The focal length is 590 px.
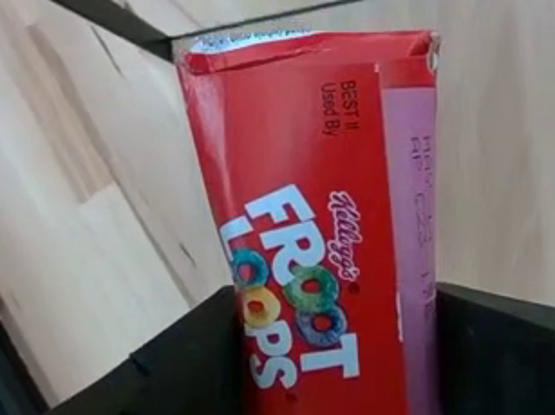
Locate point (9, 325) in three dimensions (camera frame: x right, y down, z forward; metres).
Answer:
(-0.143, 0.063, 0.311)

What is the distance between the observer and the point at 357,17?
0.720 feet

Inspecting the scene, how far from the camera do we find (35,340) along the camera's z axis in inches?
12.24

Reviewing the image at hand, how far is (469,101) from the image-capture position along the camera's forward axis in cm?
21.1

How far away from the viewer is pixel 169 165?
289mm

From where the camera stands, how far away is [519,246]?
0.208 meters

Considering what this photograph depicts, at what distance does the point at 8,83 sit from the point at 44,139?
0.037 metres

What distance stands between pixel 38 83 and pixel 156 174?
81 mm

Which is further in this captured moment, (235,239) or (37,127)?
(37,127)

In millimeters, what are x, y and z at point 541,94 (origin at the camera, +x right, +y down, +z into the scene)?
(93, -40, 205)

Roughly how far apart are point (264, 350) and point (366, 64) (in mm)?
45

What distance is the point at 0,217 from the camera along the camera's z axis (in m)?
0.313

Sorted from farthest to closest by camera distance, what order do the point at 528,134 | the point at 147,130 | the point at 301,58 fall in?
the point at 147,130 > the point at 528,134 > the point at 301,58

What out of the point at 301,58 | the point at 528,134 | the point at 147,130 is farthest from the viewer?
the point at 147,130

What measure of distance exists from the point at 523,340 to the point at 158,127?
0.793 ft

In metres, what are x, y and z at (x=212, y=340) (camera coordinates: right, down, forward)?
(-0.009, 0.018, 0.081)

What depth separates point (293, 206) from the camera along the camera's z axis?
0.277 feet

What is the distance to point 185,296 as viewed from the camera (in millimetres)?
290

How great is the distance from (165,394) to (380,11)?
0.609ft

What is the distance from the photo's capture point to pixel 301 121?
0.273ft

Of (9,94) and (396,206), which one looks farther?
(9,94)

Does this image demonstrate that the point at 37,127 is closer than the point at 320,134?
No

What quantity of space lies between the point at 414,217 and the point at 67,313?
0.261 metres
